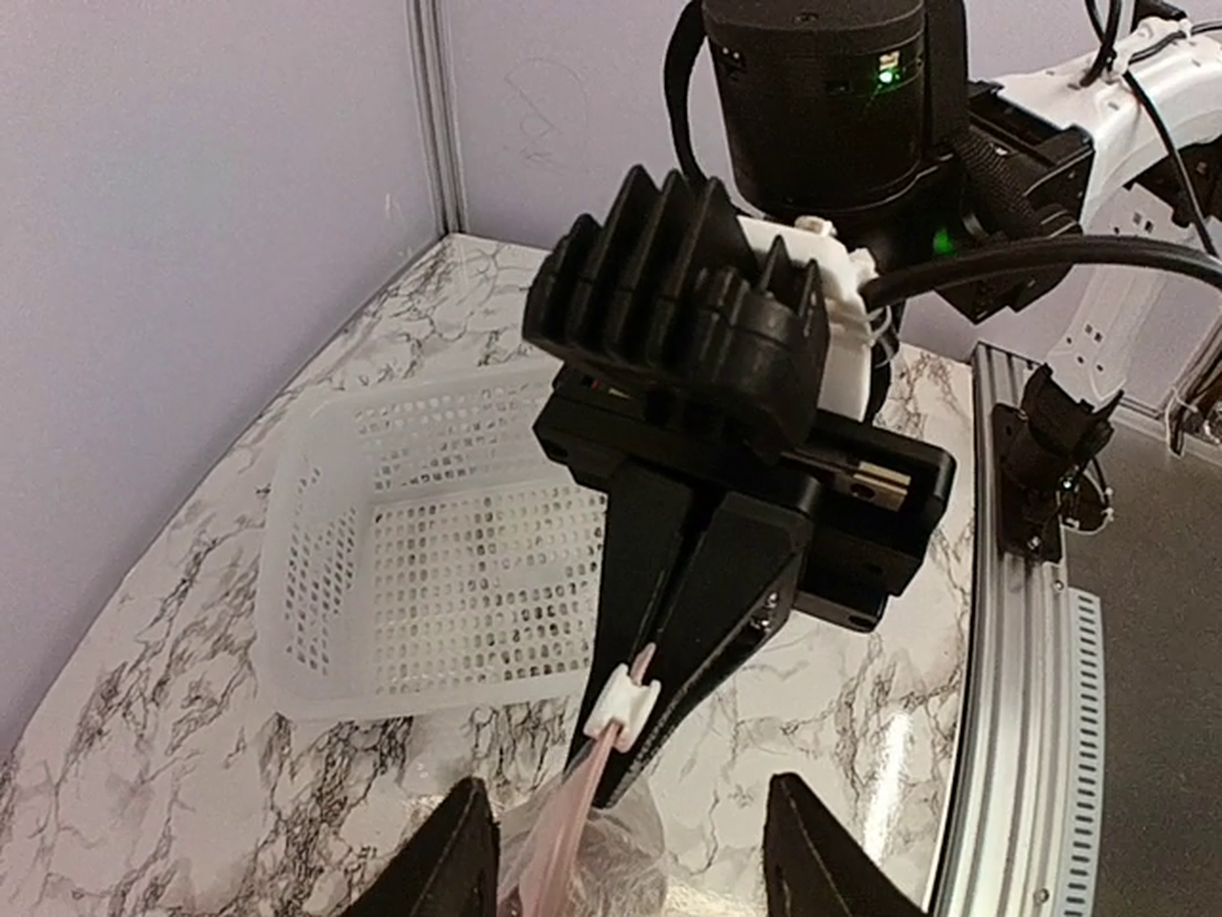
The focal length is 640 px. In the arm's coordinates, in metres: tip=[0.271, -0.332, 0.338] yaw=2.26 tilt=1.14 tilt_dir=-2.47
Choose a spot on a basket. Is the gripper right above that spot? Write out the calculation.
Basket: pixel (434, 553)
Where the gripper would land: (615, 898)
Offset right in the image ≈ -0.146 m
Offset up in the image ≈ 0.258 m
Image right, in the arm's axes = (cos(yaw), sin(yaw)) = (cos(2.26), sin(2.26)) = (-0.636, 0.772)
Image up, in the arm's axes = (-sin(yaw), cos(yaw)) = (-0.772, -0.636)
Move = offset right * image right + offset up * image up = -0.146 * (-0.636, 0.772) + 0.258 * (-0.772, -0.636) = (-0.106, -0.277) m
New position = tip + move = (0.271, -0.332) + (-0.106, -0.277) = (0.165, -0.609) m
Distance to move = sqrt((-0.106)^2 + (-0.277)^2) = 0.297 m
Lined up (within 0.02 m)? 0.297 >= 0.02, so no
